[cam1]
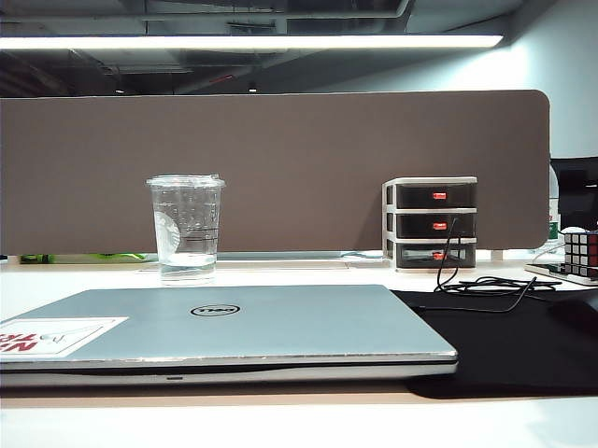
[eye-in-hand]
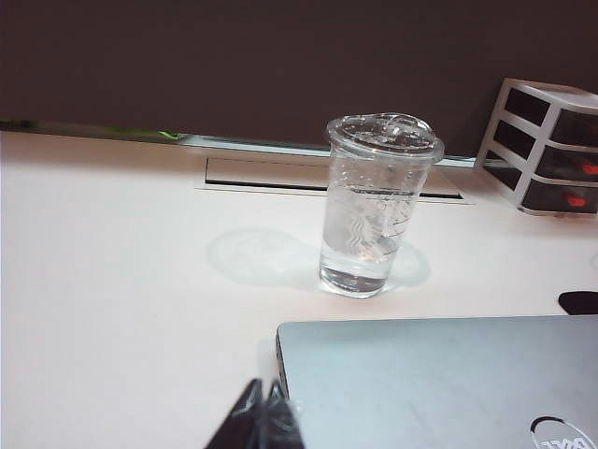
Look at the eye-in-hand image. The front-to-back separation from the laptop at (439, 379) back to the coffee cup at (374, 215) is 52 millimetres.
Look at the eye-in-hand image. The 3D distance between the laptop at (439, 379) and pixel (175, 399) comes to 173 millimetres.
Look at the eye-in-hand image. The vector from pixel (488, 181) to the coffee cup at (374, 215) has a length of 438 millimetres.
